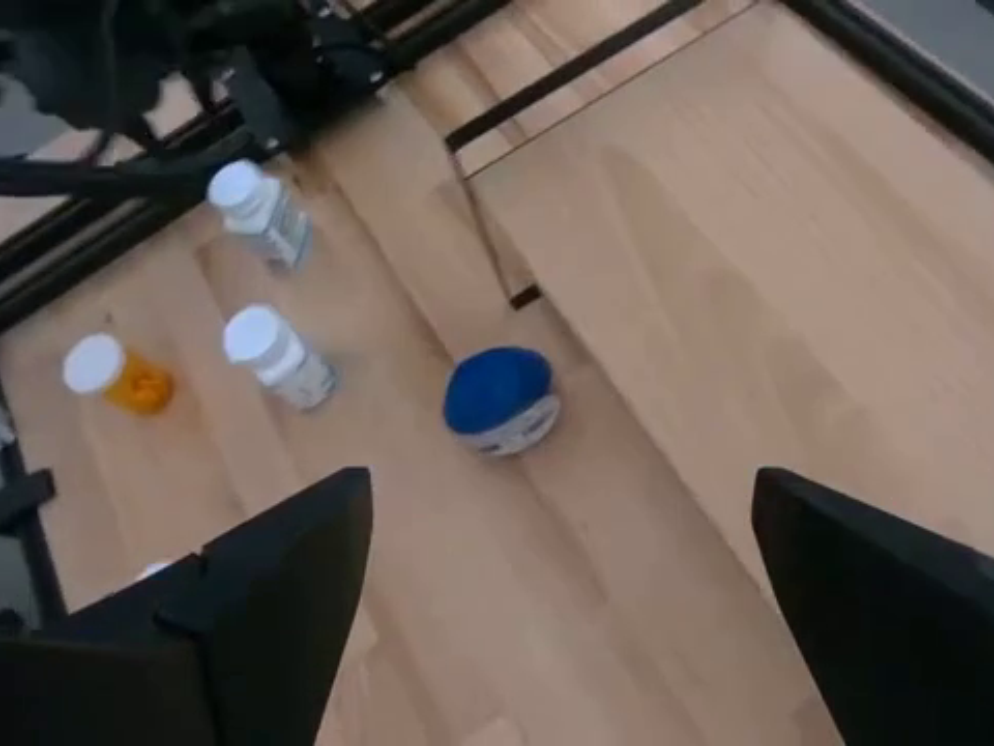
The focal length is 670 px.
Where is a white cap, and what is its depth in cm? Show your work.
Location: (94, 361)
Endpoints: (69, 388), (117, 340)
Size in pixels = sqrt((117 - 69)**2 + (388 - 340)**2) = 68 px
Real size ~ 4.7 cm
Distance from the camera = focal length * real size / size in pixels = 670 * 4.7 / 68 = 46.3 cm
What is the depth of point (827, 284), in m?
0.304
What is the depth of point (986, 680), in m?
0.061
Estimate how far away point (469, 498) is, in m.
0.455
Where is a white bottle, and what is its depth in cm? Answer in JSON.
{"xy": [247, 193], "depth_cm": 48.0}
